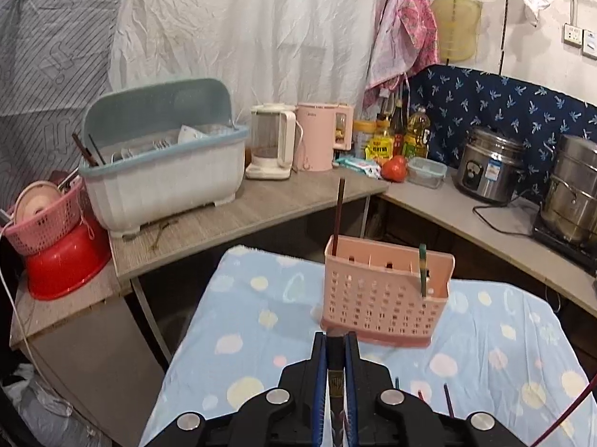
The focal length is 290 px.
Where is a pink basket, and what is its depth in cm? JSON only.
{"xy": [373, 297], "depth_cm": 41.2}
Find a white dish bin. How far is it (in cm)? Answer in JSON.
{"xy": [144, 188], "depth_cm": 49.5}
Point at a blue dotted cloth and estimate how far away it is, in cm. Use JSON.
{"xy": [502, 353], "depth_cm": 44.5}
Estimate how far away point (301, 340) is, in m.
0.448
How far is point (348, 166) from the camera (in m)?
1.032
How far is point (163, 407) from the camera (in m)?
0.314
